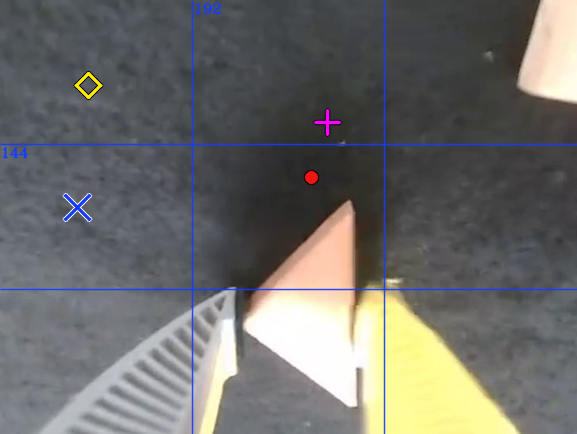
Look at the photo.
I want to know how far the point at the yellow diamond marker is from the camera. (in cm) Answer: Approx. 9.6 centimeters.
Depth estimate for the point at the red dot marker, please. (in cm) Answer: Approx. 10.4 centimeters.
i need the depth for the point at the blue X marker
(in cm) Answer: Approx. 10.7 centimeters.
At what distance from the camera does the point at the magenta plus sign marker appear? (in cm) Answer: Approx. 9.9 centimeters.
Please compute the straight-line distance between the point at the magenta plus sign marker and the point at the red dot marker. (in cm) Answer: Approx. 1.1 centimeters.
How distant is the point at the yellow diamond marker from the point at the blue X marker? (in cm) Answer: Approx. 2.5 centimeters.
